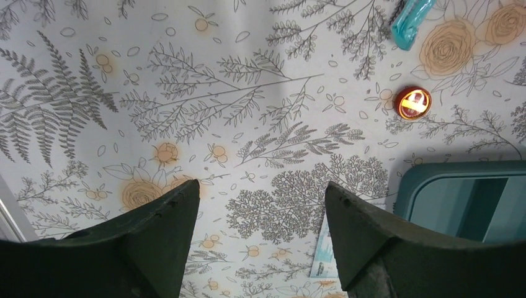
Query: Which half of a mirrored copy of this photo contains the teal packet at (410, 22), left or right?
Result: left
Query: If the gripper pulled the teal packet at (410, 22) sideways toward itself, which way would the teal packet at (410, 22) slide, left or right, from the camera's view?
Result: left
